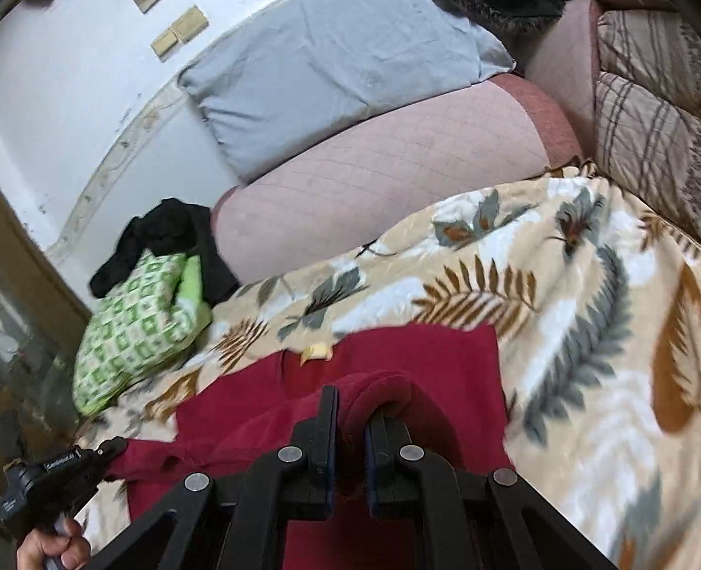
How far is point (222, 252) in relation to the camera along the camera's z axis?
55.9 centimetres

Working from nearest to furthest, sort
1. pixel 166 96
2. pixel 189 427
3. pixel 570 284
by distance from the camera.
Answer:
pixel 570 284, pixel 189 427, pixel 166 96

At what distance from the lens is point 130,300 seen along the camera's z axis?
500 millimetres

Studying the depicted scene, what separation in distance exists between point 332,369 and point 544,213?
13.54 inches

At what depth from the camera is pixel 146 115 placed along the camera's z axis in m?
0.618

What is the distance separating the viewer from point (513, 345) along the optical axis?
244 mm

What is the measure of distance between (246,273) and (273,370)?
0.239 meters

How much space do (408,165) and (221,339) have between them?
0.463 metres

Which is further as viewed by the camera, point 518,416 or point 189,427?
point 189,427

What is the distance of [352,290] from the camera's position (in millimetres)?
441

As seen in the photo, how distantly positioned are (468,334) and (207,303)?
19.76 inches

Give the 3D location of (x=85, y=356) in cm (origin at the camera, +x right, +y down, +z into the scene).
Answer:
(-62.5, 14.9, 49.2)

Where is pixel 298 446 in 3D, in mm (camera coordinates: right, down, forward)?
(-15, 46, 77)

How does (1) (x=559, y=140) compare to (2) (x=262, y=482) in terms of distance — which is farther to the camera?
(1) (x=559, y=140)

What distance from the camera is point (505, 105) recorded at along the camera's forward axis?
0.397 metres

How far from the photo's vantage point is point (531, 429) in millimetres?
186

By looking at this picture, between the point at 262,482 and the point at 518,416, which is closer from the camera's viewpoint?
the point at 262,482

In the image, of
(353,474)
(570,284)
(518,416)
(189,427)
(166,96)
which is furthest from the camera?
(166,96)

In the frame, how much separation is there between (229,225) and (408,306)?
39.9cm

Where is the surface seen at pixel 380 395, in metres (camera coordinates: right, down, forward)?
(0.010, 0.037, 0.097)

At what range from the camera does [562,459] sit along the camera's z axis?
0.498ft

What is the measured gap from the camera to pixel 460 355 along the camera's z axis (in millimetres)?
263

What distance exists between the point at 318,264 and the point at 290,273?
0.181 ft
